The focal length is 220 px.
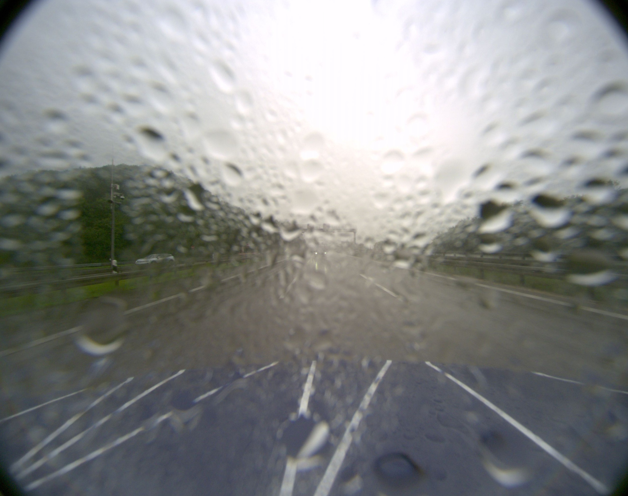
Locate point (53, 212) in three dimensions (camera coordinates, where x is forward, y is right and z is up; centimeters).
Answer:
(6206, -7352, 1082)

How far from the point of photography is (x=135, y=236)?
2655 inches

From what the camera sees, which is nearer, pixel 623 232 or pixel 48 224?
pixel 623 232

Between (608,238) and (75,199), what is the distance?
403 feet

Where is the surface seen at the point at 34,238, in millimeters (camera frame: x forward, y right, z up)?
(47354, -60363, 2500)

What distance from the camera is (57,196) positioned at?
64.1m

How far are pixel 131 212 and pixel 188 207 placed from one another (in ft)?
54.3

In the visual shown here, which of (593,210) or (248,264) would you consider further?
(593,210)

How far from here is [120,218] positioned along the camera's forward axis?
211 ft

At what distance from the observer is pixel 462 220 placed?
63.5 meters

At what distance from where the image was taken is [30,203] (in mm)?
59597

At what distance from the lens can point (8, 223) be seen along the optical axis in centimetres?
5622

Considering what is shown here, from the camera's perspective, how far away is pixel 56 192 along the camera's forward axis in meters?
64.3

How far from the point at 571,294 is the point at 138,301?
1430 centimetres

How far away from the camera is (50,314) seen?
21.2 ft

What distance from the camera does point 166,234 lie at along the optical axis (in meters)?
75.4

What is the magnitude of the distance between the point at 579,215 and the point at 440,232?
31199mm

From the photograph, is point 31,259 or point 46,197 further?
point 46,197

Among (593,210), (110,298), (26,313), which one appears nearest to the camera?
(26,313)

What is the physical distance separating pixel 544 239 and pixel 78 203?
389 ft

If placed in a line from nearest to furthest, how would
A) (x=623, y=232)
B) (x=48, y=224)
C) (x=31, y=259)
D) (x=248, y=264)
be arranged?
1. (x=248, y=264)
2. (x=623, y=232)
3. (x=31, y=259)
4. (x=48, y=224)

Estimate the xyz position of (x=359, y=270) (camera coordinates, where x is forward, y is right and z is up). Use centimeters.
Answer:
(1519, 302, -141)

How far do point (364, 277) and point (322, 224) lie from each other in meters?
41.5
